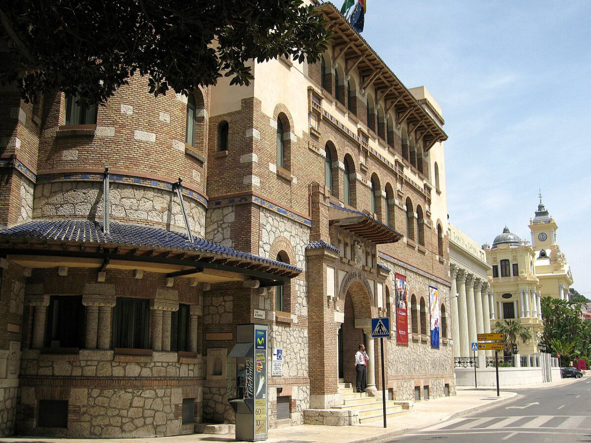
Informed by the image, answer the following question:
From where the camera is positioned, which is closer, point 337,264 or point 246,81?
point 246,81

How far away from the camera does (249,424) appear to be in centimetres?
1439

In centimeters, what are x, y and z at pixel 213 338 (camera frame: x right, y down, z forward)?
(-233, 330, 1727)

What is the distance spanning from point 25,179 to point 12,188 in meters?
0.83

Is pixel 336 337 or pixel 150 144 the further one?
pixel 336 337

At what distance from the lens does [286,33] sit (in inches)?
460

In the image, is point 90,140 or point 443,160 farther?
point 443,160

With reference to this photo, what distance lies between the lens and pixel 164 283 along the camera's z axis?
627 inches

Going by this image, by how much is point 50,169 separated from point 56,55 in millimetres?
5331

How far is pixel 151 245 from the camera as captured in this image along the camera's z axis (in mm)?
13461

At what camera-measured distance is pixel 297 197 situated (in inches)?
810

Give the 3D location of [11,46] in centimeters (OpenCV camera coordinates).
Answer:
(-511, -315, 1100)

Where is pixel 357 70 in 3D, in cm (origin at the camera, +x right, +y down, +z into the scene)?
(275, -665, 2697)

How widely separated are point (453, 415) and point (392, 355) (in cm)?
466

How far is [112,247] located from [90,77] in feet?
11.8

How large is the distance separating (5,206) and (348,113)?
14848 millimetres

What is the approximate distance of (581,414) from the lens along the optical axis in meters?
21.9

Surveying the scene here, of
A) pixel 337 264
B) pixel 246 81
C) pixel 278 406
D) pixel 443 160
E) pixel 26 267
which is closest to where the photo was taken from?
pixel 246 81

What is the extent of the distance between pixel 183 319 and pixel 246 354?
9.70ft

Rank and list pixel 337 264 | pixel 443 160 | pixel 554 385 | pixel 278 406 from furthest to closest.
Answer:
1. pixel 554 385
2. pixel 443 160
3. pixel 337 264
4. pixel 278 406

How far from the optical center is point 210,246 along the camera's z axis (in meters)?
15.2

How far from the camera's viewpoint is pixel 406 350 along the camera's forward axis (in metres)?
28.3

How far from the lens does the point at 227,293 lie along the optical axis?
1738 cm
